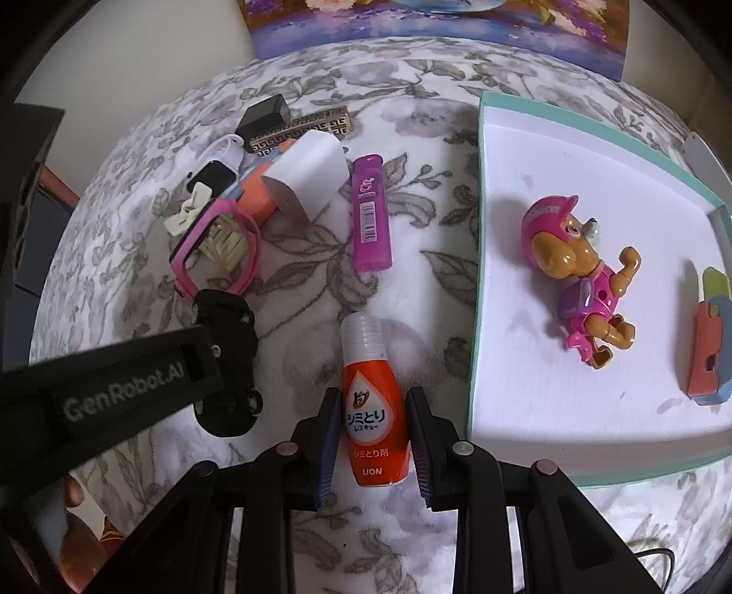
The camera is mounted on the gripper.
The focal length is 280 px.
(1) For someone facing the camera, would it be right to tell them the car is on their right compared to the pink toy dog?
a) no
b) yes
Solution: b)
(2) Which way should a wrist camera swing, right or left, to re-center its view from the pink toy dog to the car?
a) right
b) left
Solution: b)
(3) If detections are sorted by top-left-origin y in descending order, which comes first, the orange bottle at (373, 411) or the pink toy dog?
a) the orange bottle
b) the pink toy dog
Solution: a)
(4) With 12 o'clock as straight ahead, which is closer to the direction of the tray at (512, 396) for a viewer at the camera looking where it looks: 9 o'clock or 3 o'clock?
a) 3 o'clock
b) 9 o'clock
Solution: a)
